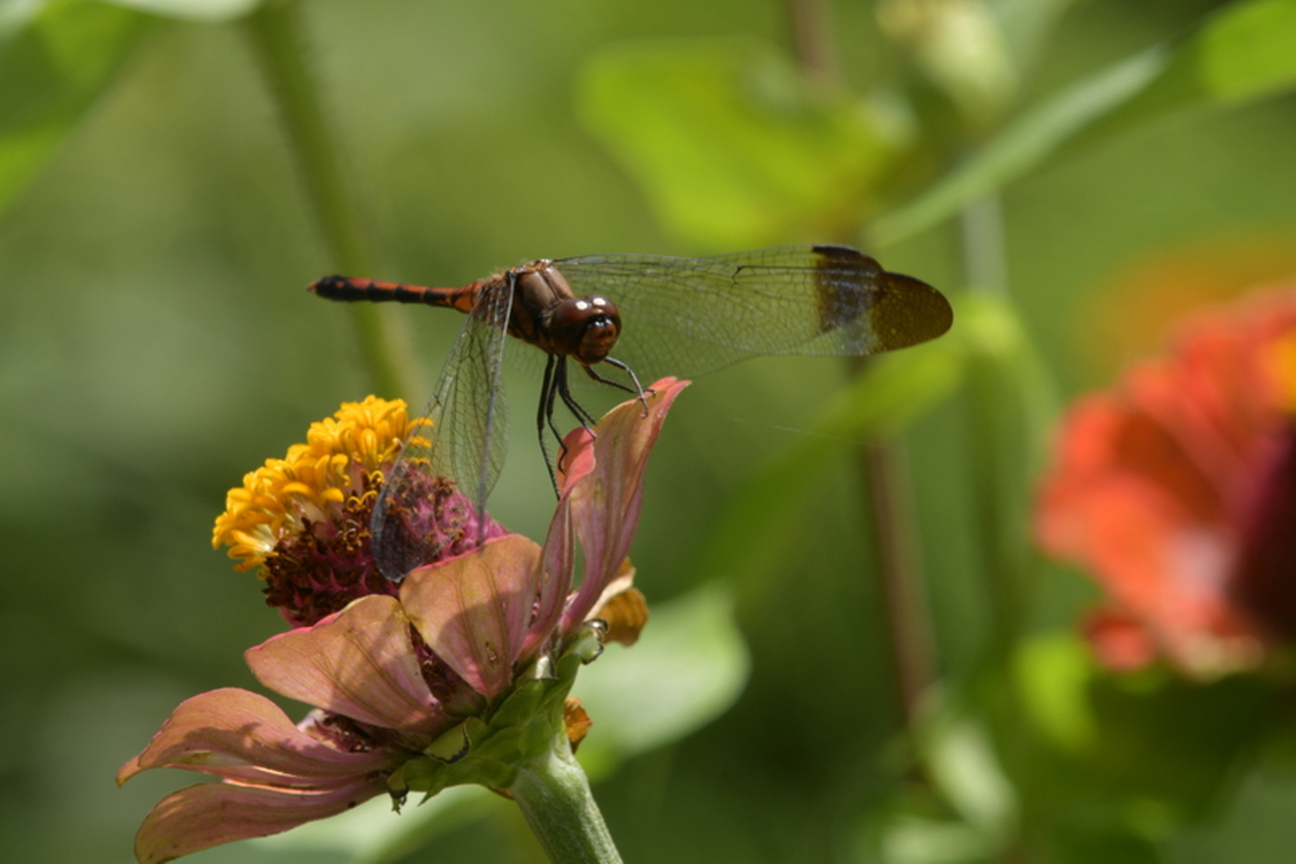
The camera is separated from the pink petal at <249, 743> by 12.4 cm.
